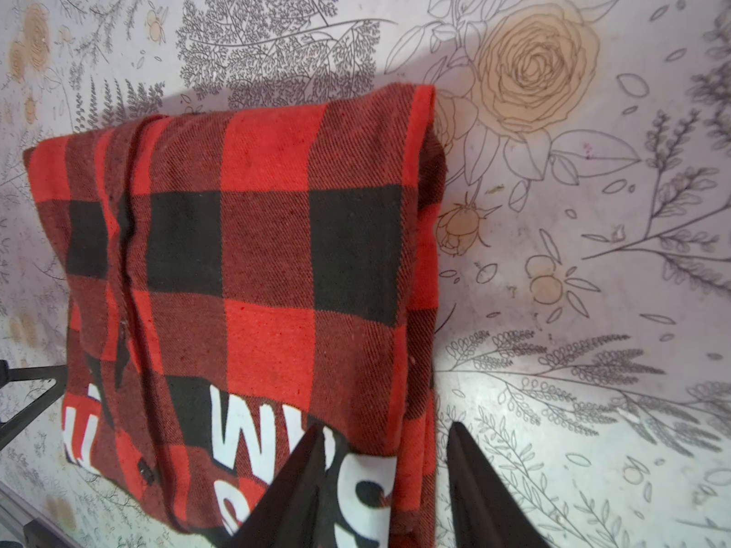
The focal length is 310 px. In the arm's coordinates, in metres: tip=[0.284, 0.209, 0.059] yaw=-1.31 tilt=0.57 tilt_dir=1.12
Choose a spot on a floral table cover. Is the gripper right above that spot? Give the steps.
Floral table cover: pixel (633, 124)
Going straight down, the gripper lands at: (386, 437)
Error right in the image ≈ 0.066 m
Error up in the image ≈ 0.092 m
Image right, in the arm's axes = (cos(yaw), sin(yaw)) = (cos(-1.31), sin(-1.31)) = (0.258, -0.966)
Image up, in the arm's axes = (-sin(yaw), cos(yaw)) = (0.966, 0.258)
Move = error right · image right + error up · image up = 0.066 · (0.258, -0.966) + 0.092 · (0.966, 0.258) = (0.106, -0.040) m
Goal = tip + move = (0.284, 0.209) + (0.106, -0.040) = (0.390, 0.169) m
Distance to move = √(0.106² + (-0.040)²) = 0.113 m
Lined up (within 0.02 m)? 0.113 ≥ 0.02, so no
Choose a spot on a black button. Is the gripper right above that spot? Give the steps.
Black button: pixel (146, 472)
Going straight down, the gripper lands at: (386, 437)
Error right in the image ≈ -0.133 m
Error up in the image ≈ -0.053 m
Image right, in the arm's axes = (cos(yaw), sin(yaw)) = (cos(-1.31), sin(-1.31)) = (0.258, -0.966)
Image up, in the arm's axes = (-sin(yaw), cos(yaw)) = (0.966, 0.258)
Move = error right · image right + error up · image up = -0.133 · (0.258, -0.966) + (-0.053) · (0.966, 0.258) = (-0.086, 0.115) m
Goal = tip + move = (0.284, 0.209) + (-0.086, 0.115) = (0.198, 0.324) m
Distance to move = √((-0.086)² + 0.115²) = 0.144 m
Lined up (within 0.02 m)? 0.144 ≥ 0.02, so no
